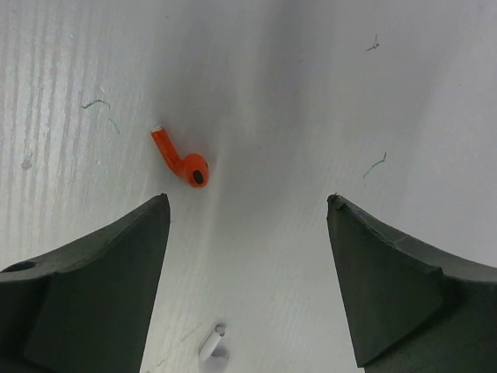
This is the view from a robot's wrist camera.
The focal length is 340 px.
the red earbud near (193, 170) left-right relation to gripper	left
